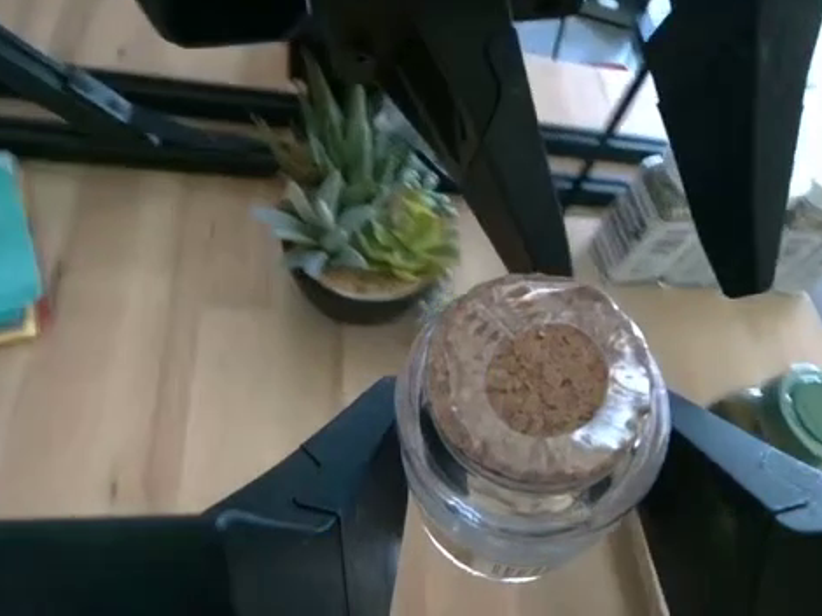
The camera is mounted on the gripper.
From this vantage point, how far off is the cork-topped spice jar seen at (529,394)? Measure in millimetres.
roughly 72 millimetres
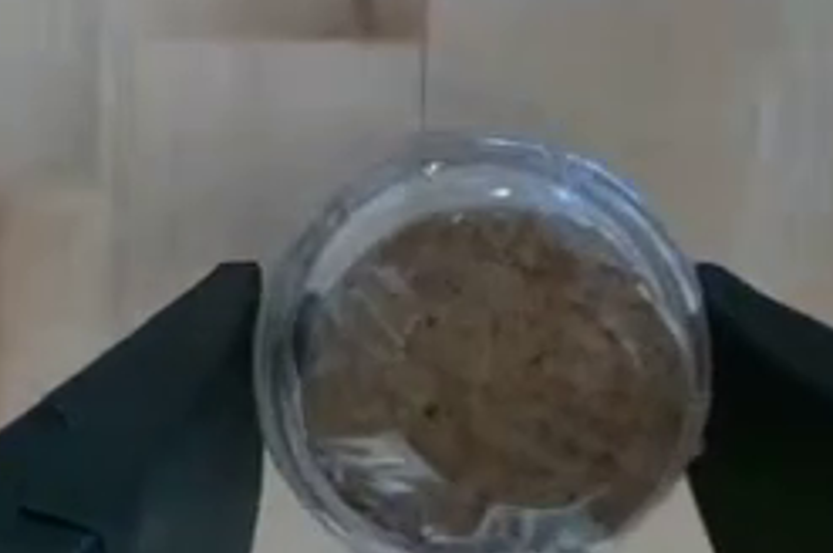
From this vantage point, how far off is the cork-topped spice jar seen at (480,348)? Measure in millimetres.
roughly 86 millimetres
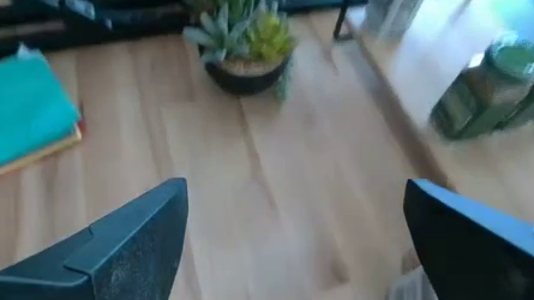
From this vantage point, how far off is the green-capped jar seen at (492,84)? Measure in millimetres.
roughly 316 millimetres
